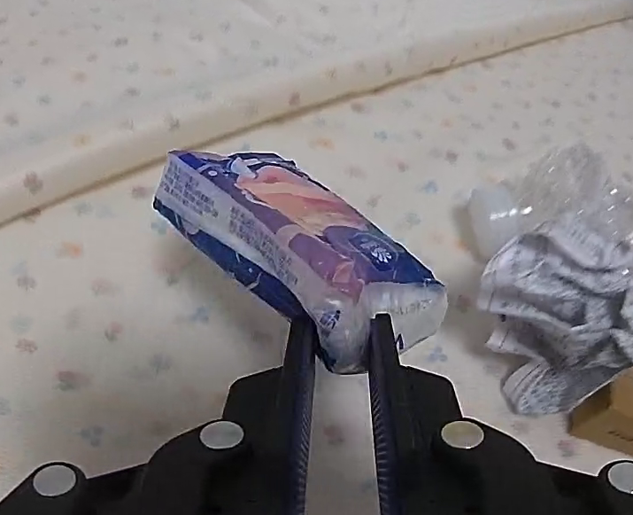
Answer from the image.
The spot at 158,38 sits 28.0 centimeters from the camera.
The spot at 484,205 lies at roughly 22.6 centimeters from the camera.
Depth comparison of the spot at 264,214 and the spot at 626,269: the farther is the spot at 626,269.
